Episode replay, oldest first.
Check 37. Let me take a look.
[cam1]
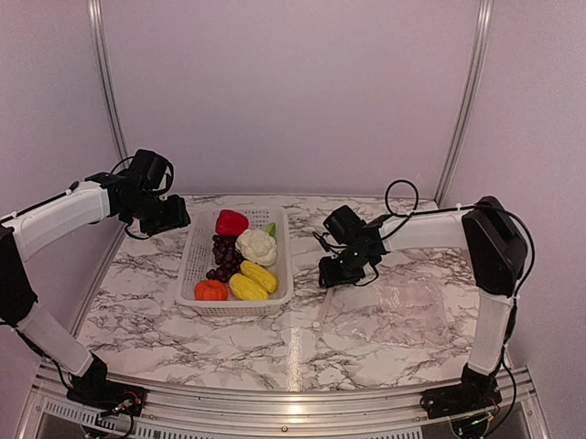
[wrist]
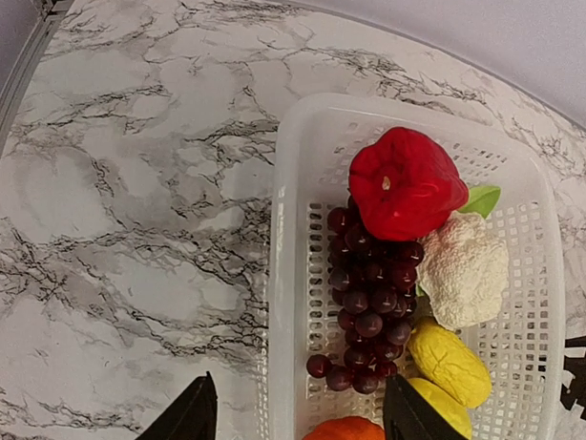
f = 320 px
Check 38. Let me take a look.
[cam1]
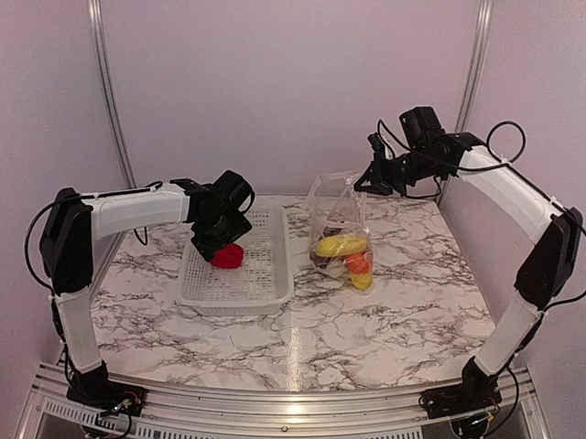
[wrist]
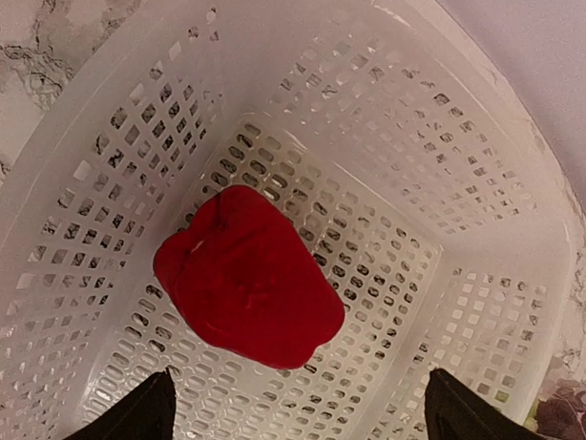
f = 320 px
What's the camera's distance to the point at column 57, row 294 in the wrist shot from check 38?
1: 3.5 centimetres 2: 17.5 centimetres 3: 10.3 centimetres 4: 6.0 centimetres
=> 3
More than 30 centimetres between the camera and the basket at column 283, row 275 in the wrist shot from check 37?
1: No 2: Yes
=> 1
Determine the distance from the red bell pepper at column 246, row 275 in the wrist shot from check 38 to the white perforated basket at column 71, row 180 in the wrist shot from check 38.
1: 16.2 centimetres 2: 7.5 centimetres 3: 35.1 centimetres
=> 2
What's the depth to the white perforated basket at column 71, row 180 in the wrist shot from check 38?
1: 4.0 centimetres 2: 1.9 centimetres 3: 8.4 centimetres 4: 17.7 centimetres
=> 3
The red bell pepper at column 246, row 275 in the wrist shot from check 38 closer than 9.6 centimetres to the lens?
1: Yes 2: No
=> 2
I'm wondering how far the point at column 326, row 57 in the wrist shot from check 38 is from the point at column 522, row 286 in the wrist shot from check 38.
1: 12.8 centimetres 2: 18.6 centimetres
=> 2
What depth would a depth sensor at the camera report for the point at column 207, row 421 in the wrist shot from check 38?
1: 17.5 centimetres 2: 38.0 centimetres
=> 1
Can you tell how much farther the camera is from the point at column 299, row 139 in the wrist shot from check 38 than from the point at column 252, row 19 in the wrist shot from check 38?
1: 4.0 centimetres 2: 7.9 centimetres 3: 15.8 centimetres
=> 2
